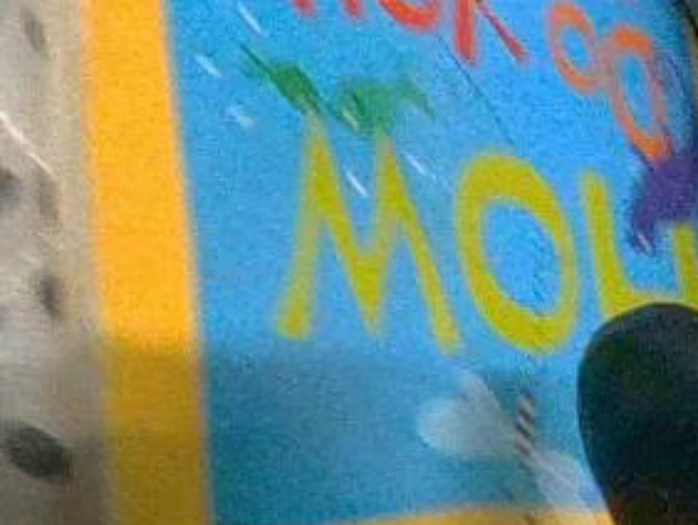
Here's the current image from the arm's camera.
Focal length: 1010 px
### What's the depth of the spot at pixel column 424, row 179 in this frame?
Roughly 5.4 in.

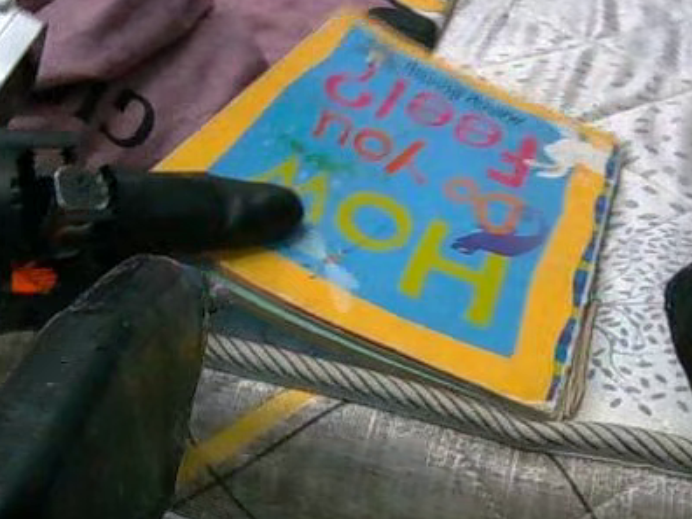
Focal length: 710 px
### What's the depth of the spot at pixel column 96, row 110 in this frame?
Roughly 12.2 in.

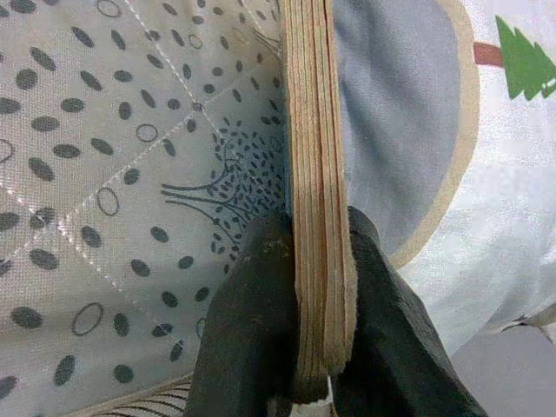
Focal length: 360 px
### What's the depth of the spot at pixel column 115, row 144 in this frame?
Roughly 5.3 in.

